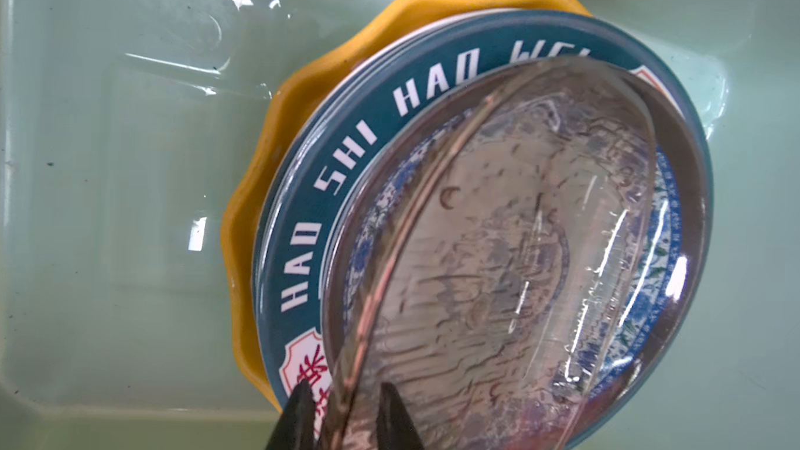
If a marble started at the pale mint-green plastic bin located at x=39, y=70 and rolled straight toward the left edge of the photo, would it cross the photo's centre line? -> no
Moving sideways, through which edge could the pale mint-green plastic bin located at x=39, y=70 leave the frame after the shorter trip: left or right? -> left
